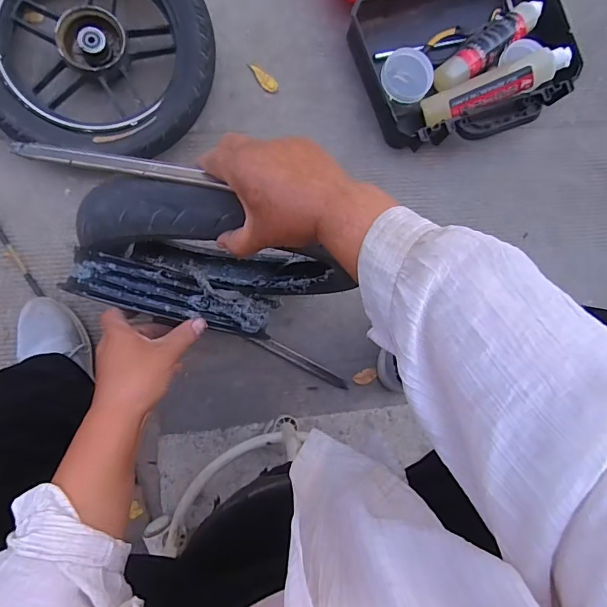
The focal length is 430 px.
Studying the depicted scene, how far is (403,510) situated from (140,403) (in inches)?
9.17

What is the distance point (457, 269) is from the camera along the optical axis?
0.823ft

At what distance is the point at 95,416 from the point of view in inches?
13.72

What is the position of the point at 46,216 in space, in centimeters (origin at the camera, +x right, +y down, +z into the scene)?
(-40.1, -13.5, 67.6)

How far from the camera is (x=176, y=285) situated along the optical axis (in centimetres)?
45.1

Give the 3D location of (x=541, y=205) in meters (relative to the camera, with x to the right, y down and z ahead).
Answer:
(0.446, -0.184, 0.815)

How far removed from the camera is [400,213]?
0.933 feet

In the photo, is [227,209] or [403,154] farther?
[403,154]

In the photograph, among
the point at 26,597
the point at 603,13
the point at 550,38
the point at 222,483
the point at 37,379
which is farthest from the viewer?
the point at 603,13

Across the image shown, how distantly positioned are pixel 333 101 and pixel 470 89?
0.226 metres

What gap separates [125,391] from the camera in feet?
1.171

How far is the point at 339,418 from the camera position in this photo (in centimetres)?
74.7

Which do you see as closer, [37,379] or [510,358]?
[510,358]

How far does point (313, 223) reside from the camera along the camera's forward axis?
0.995 ft

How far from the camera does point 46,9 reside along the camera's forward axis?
664 mm

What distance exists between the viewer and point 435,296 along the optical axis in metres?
0.254

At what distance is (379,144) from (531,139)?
286mm

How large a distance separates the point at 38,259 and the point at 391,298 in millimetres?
621

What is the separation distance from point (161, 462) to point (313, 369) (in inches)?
11.16

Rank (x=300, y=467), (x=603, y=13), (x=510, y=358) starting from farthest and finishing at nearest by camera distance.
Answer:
1. (x=603, y=13)
2. (x=300, y=467)
3. (x=510, y=358)

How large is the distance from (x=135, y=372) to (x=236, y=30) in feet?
2.133

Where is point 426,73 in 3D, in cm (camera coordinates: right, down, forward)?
(20.4, -38.1, 71.8)

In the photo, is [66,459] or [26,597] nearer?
[26,597]
